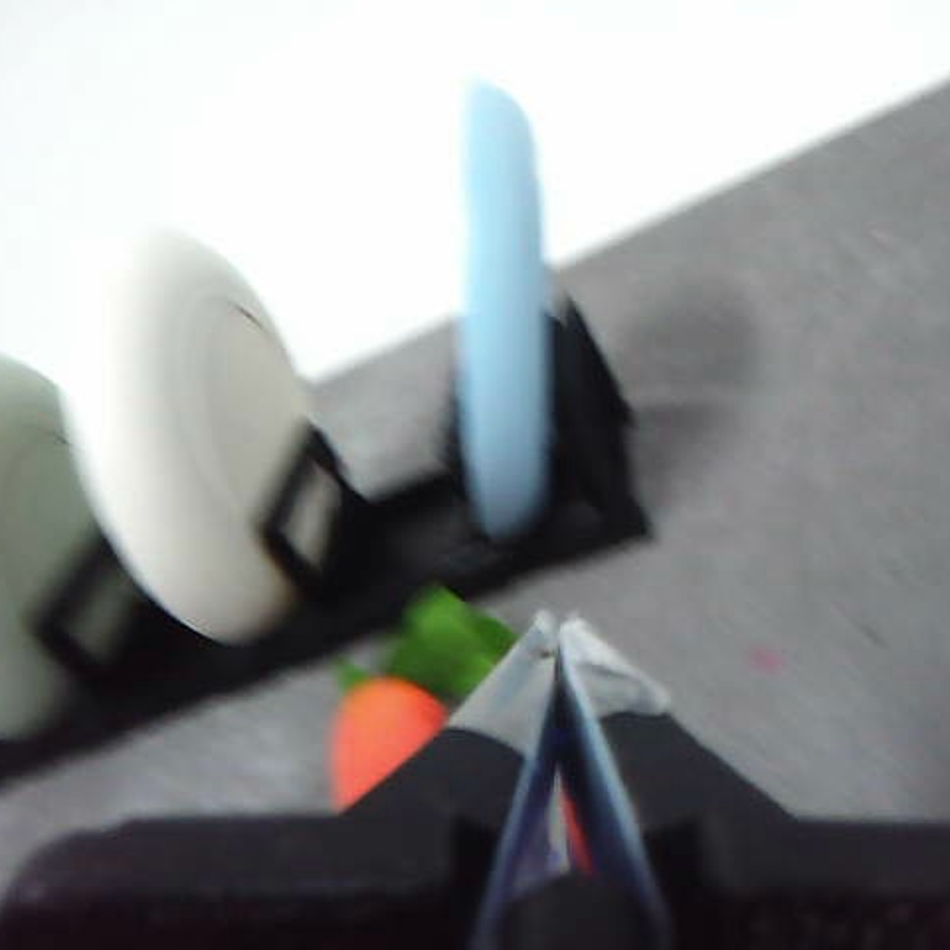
Up or down from the gripper's aim in the wrist cam: how far to the carrot seen at <386, 731>? [mm] No need to be exact. Answer in JSON. Use signs: + is down. Answer: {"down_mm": 130}
With respect to the gripper, is the carrot seen at <386, 731> located on the left or on the right? Answer in JSON. Answer: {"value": "left"}
how far forward along the approach axis is the carrot seen at <386, 731> relative to the finger tips
[mm] No need to be exact. Answer in JSON. Answer: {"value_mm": 150}
